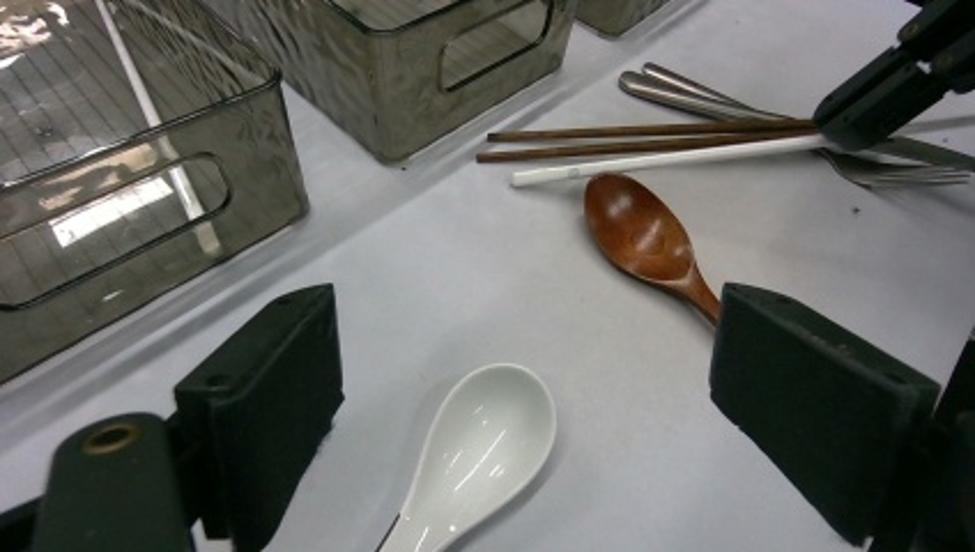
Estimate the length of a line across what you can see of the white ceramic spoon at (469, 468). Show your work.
Real span ≈ 3.7 cm
Edge pixels: (423, 445), (517, 492)
Span in pixels = √((517 − 423)² + (492 − 445)²) = 105 px
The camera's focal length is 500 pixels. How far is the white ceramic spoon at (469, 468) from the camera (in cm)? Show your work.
Distance = focal length × real span / span in pixels = 500 × 3.7 / 105 = 17.6 cm
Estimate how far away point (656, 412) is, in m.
0.207
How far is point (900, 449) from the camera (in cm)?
6.2
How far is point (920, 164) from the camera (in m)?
0.294
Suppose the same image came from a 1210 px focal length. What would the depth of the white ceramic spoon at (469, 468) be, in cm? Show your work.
Distance = focal length × real span / span in pixels = 1210 × 3.7 / 105 = 42.6 cm
